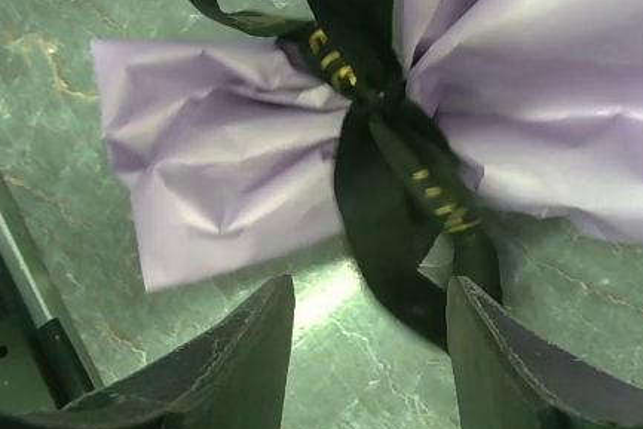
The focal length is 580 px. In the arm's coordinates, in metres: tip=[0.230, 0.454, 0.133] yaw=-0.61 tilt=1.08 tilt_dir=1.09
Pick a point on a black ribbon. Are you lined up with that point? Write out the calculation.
Black ribbon: pixel (401, 192)
Where the gripper would land if lowered vertically: (427, 307)
Error right in the image ≈ -0.002 m
Error up in the image ≈ 0.039 m
Image right, in the arm's axes = (cos(yaw), sin(yaw)) = (cos(-0.61), sin(-0.61)) = (0.820, -0.573)
Image up, in the arm's axes = (-sin(yaw), cos(yaw)) = (0.573, 0.820)
Move = error right * image right + error up * image up = -0.002 * (0.820, -0.573) + 0.039 * (0.573, 0.820) = (0.021, 0.033) m
New position = tip + move = (0.230, 0.454) + (0.021, 0.033) = (0.251, 0.487) m
Length of the move = sqrt(0.021^2 + 0.033^2) = 0.039 m
Lined up (within 0.02 m)? 0.039 >= 0.02, so no
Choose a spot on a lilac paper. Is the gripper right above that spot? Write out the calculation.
Lilac paper: pixel (628, 31)
Where the gripper would land if lowered vertically: (427, 307)
Error right in the image ≈ 0.071 m
Error up in the image ≈ 0.073 m
Image right, in the arm's axes = (cos(yaw), sin(yaw)) = (cos(-0.61), sin(-0.61)) = (0.820, -0.573)
Image up, in the arm's axes = (-sin(yaw), cos(yaw)) = (0.573, 0.820)
Move = error right * image right + error up * image up = 0.071 * (0.820, -0.573) + 0.073 * (0.573, 0.820) = (0.100, 0.019) m
New position = tip + move = (0.230, 0.454) + (0.100, 0.019) = (0.330, 0.473) m
Length of the move = sqrt(0.100^2 + 0.019^2) = 0.102 m
Lined up (within 0.02 m)? 0.102 >= 0.02, so no
